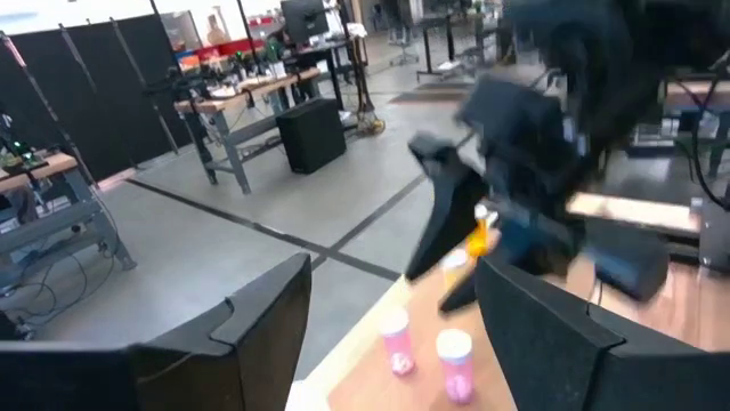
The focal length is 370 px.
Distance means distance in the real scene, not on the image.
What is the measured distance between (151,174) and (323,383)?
4.67 meters

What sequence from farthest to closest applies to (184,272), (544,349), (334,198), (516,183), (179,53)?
(179,53)
(334,198)
(184,272)
(516,183)
(544,349)

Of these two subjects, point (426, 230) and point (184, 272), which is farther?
point (184, 272)

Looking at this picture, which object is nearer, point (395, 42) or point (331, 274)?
point (331, 274)

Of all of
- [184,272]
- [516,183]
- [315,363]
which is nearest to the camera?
[516,183]

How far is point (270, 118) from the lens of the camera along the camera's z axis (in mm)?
3527

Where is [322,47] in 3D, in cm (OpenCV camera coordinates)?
(-46.3, -165.2, 378.1)

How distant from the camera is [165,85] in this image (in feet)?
11.36

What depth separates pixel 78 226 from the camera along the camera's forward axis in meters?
2.62

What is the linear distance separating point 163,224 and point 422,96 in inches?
136.77

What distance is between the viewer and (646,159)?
91.22 inches

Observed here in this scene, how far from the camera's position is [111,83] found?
3894 mm

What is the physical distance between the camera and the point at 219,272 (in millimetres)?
2287

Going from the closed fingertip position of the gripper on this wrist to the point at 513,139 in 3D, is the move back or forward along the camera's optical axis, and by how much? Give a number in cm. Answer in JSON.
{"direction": "forward", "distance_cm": 12.4}

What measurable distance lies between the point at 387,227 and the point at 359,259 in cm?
34.3

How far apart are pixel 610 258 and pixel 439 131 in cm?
364.3

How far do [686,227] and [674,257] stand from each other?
95mm

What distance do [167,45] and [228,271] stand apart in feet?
10.85

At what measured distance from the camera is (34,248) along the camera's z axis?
2567 mm

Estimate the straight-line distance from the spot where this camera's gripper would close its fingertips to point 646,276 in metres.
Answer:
0.18

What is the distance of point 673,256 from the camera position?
22.95 inches

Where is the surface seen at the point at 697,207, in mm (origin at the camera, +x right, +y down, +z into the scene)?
(596, -2, 658)

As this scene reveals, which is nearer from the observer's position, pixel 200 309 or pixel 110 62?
pixel 200 309

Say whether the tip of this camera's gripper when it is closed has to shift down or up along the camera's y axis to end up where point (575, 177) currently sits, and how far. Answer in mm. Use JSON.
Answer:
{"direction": "up", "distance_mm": 38}

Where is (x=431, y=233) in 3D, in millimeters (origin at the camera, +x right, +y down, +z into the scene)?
(44, 17, 250)

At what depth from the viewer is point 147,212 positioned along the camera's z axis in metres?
3.31

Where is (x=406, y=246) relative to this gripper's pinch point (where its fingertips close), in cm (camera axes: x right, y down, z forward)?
(22.2, 20.3, 207.4)
